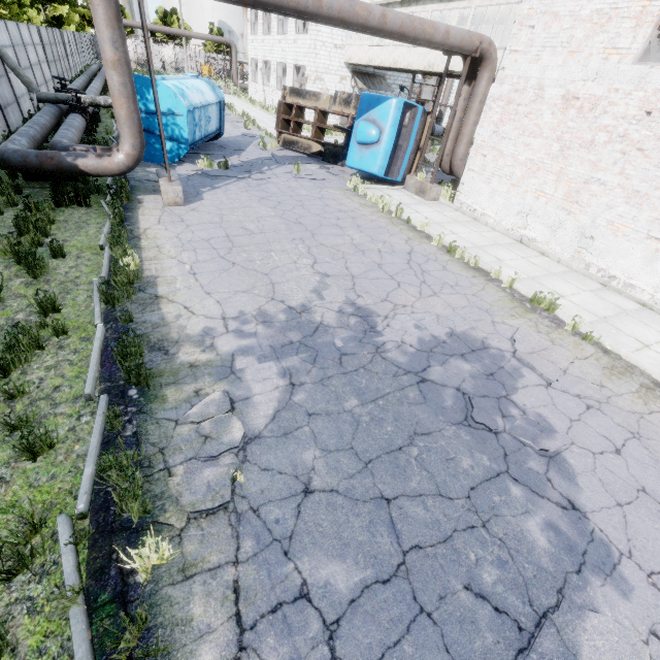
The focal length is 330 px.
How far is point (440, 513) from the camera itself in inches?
146

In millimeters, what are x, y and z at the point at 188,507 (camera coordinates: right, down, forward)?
(-1439, 1806, 3350)

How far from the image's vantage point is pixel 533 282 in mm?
8875

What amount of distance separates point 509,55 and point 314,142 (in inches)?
378

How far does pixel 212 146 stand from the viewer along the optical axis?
1664 centimetres

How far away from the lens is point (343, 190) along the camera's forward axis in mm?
13594

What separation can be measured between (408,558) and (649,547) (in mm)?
2823

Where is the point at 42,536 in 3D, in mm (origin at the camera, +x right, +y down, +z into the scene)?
(-2519, 1814, 2895)

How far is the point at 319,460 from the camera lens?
403 cm

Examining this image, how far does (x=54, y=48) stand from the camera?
2511 cm

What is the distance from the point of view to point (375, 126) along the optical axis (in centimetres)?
1324

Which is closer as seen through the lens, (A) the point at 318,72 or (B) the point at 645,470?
(B) the point at 645,470

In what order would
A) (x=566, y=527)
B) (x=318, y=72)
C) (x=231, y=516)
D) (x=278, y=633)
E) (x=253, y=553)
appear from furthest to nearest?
1. (x=318, y=72)
2. (x=566, y=527)
3. (x=231, y=516)
4. (x=253, y=553)
5. (x=278, y=633)

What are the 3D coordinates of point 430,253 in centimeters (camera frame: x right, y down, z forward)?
(291, -222, 954)

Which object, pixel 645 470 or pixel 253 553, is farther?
pixel 645 470

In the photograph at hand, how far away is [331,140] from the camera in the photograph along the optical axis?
23.1m

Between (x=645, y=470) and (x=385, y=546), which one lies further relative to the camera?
(x=645, y=470)

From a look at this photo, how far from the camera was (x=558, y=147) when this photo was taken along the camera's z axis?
9.86m

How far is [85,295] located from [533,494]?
7671 mm

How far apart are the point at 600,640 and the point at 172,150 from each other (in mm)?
16487

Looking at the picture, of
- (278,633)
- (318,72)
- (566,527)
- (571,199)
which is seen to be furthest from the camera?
(318,72)

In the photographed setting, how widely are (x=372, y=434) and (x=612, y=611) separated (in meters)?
2.80

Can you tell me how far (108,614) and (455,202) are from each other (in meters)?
15.0
